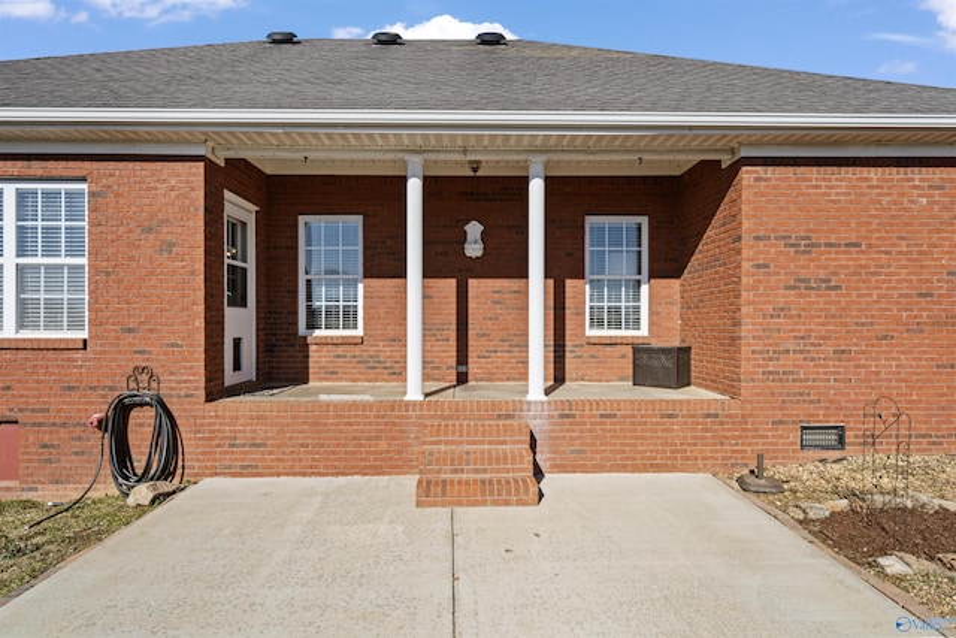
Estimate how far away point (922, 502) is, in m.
5.250
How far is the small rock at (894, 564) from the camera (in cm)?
410.5
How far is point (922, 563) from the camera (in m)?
4.113
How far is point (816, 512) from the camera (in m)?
5.162
